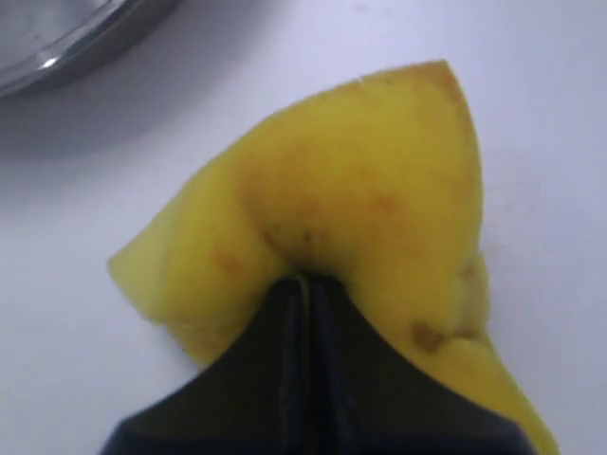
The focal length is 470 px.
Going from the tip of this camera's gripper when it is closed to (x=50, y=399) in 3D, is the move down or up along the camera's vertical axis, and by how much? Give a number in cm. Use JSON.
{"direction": "down", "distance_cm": 3.4}

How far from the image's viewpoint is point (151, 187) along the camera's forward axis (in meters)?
0.167

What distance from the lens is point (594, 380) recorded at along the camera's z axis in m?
0.127

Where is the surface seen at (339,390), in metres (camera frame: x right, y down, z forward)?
(0.005, 0.026, 0.067)

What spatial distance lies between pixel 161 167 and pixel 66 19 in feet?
0.259

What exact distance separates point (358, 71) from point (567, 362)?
0.352 ft

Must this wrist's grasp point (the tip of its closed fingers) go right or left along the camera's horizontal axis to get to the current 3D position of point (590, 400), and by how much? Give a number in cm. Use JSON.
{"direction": "right", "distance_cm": 7.6}

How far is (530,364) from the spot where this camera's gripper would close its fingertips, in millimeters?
64

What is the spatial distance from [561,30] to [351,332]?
0.397 feet

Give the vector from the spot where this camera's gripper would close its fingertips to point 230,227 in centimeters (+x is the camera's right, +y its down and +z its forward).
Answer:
(-2.0, -2.6, 0.1)

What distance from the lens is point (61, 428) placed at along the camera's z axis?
0.516ft

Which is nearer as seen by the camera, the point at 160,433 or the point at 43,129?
the point at 160,433

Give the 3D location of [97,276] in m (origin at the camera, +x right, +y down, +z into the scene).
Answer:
(-0.072, 0.025, 0.165)

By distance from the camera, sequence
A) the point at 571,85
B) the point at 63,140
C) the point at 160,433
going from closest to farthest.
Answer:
the point at 160,433 < the point at 571,85 < the point at 63,140

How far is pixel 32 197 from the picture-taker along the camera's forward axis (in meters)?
0.178

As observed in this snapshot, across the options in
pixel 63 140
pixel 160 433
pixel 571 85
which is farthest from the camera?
pixel 63 140

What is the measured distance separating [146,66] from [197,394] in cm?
14.4

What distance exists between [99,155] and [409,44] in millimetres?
118

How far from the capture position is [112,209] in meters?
0.169

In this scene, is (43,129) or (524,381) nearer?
(524,381)

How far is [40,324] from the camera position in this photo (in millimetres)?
167

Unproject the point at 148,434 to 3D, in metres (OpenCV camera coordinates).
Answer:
(-0.017, 0.025, 0.053)

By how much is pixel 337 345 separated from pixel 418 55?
109 mm

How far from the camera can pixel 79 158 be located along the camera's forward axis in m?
0.176

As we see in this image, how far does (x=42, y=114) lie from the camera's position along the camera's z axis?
0.184 meters

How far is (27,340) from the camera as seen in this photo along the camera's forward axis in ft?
0.547
